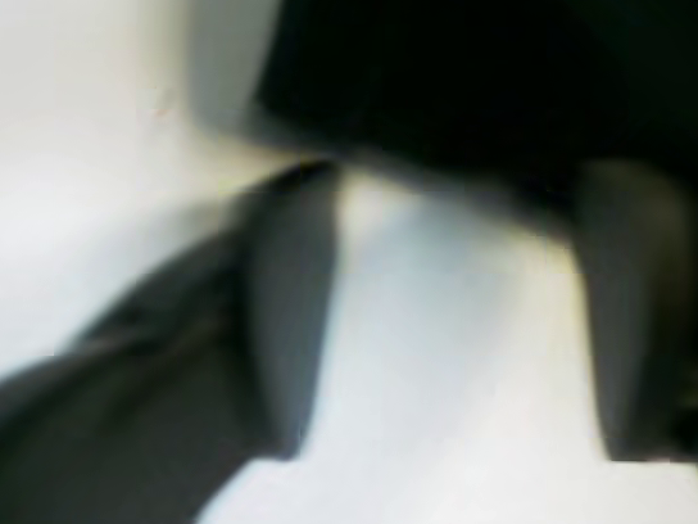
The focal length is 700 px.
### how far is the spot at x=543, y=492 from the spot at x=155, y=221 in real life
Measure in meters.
About 0.086 meters.

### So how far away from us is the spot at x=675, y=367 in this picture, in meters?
About 0.079 meters.

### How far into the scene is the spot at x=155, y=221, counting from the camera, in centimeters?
About 13.2 centimeters.

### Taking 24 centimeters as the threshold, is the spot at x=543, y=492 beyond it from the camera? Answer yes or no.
No.

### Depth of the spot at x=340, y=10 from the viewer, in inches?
About 4.9 inches.

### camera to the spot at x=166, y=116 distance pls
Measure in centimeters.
About 13.4 centimeters.

